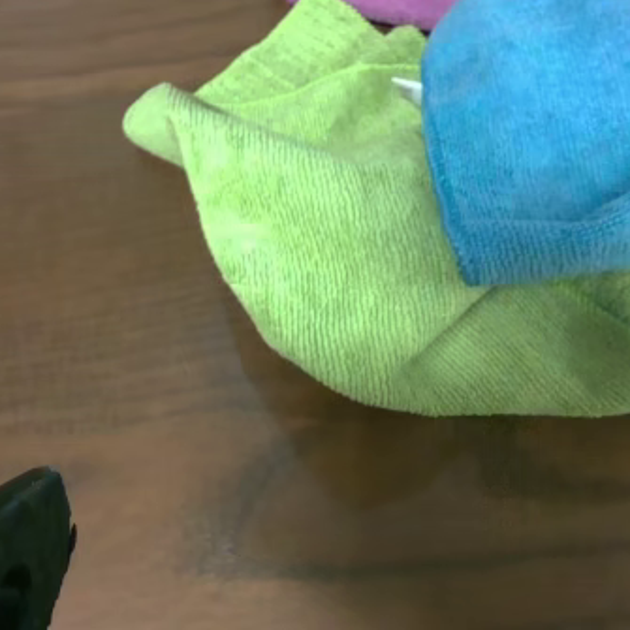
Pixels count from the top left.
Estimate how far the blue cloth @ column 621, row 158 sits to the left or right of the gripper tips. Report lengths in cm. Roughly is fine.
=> right by 8
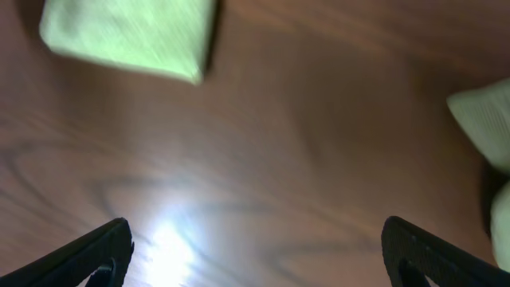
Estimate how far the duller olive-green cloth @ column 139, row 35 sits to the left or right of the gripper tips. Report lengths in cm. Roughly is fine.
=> left by 11
